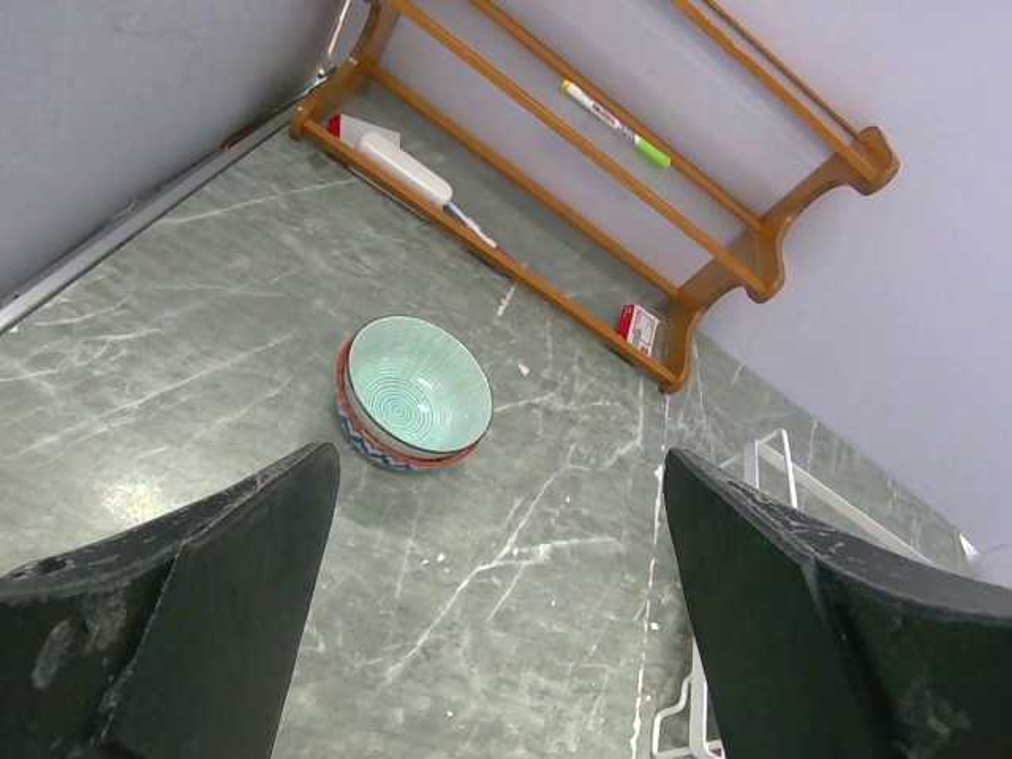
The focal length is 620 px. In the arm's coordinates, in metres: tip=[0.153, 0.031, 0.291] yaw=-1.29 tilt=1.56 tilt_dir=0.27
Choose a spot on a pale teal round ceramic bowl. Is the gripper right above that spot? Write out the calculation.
Pale teal round ceramic bowl: at (419, 386)
Spot straight below the gripper: (222, 690)
Gap right in the image ≈ 0.072 m
Gap up in the image ≈ 0.210 m
Image right, in the arm's axes = (cos(yaw), sin(yaw)) = (cos(-1.29), sin(-1.29)) = (0.277, -0.961)
Image up, in the arm's axes = (-sin(yaw), cos(yaw)) = (0.961, 0.277)
Move = gap right × image right + gap up × image up = 0.072 × (0.277, -0.961) + 0.210 × (0.961, 0.277) = (0.222, -0.011) m
Goal = tip + move = (0.153, 0.031) + (0.222, -0.011) = (0.375, 0.020) m
Length of the move = √(0.222² + (-0.011)²) = 0.222 m
Lined up (within 0.02 m)? 0.222 ≥ 0.02, so no
